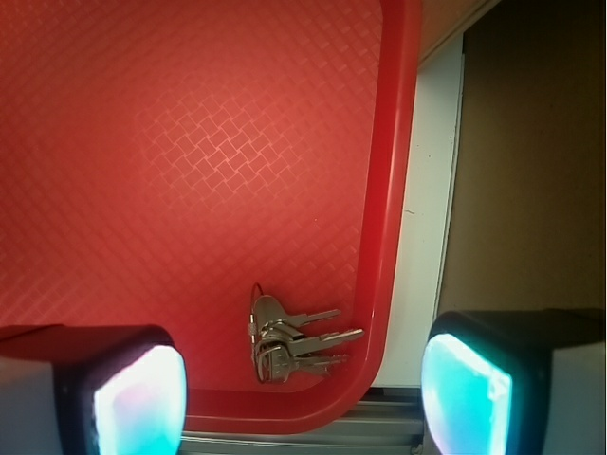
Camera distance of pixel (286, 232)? approximately 188mm
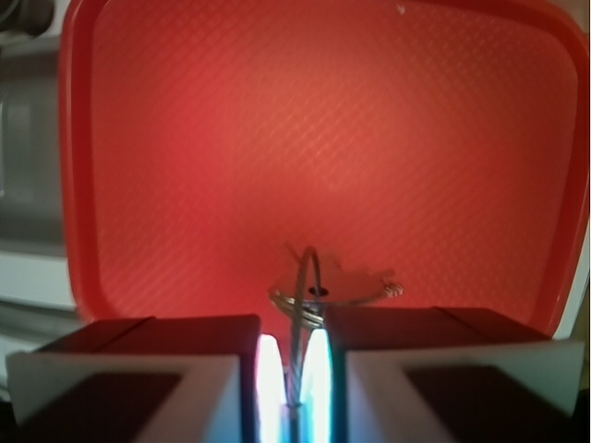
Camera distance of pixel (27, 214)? approximately 252mm
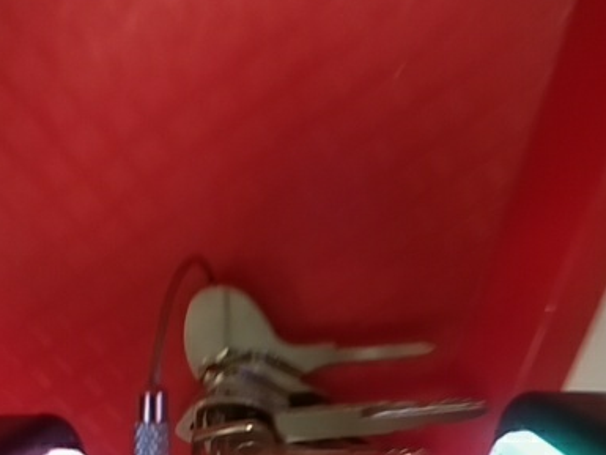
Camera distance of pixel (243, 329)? approximately 112mm
